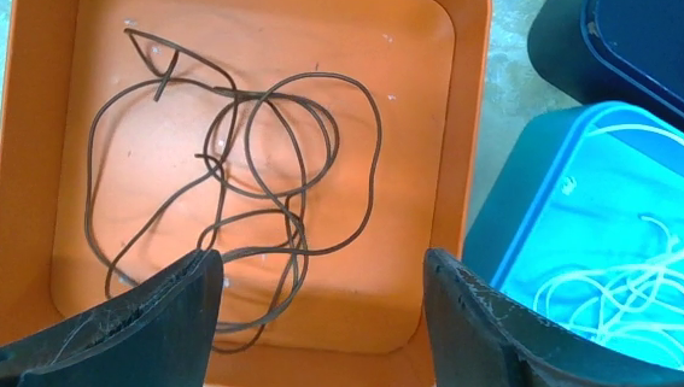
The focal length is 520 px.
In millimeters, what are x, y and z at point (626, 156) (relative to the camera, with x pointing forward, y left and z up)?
(269, -150, 20)

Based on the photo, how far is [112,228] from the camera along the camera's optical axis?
254mm

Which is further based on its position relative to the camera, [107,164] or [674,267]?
[674,267]

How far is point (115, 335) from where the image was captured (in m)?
0.084

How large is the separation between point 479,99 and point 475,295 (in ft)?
0.395

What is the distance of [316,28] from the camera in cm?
25.3

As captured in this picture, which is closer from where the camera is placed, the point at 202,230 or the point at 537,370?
the point at 537,370

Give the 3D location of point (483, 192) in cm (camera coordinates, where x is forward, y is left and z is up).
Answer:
(26.9, -7.3, 0.1)

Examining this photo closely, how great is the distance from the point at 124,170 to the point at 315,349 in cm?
13.0

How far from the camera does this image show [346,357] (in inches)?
10.35

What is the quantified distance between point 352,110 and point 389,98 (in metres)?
0.019

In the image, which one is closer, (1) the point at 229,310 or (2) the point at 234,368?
(2) the point at 234,368

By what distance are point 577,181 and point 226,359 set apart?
196 mm

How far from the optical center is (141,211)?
0.835 feet

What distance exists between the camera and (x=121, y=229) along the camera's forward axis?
255mm

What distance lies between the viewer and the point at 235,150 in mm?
255

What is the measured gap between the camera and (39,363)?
0.069 meters

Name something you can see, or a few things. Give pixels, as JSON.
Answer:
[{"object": "thin brown cable", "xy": [239, 95]}]
